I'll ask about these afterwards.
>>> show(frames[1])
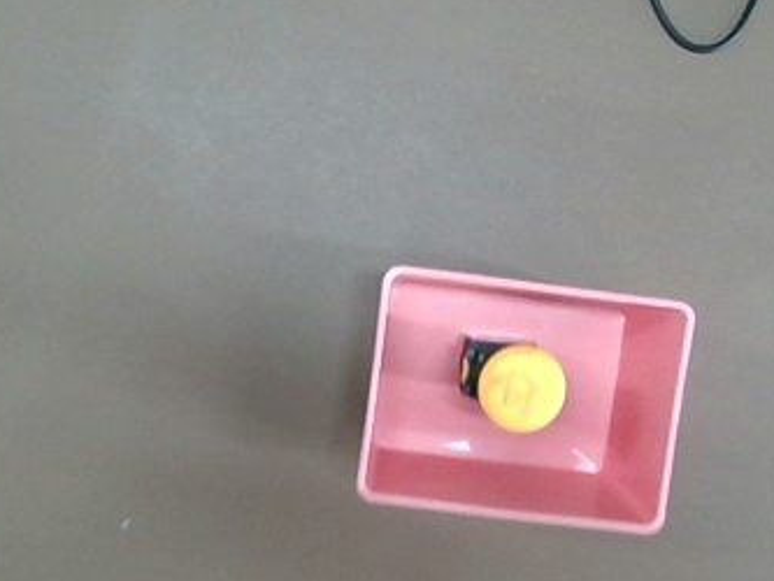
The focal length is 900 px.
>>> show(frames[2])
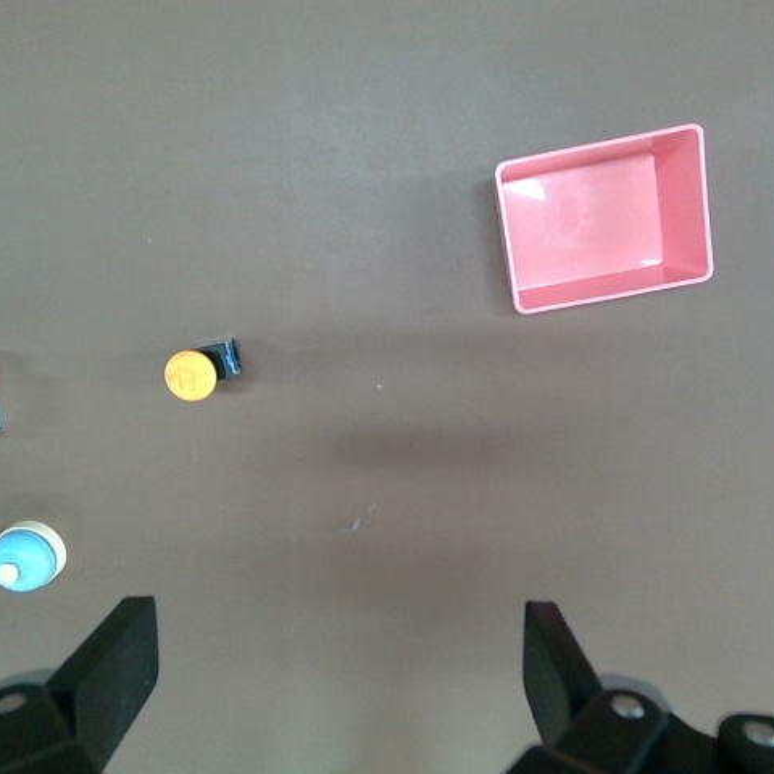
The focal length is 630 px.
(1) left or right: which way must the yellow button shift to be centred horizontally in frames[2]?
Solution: Right.
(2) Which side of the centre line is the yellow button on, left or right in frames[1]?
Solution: Right.
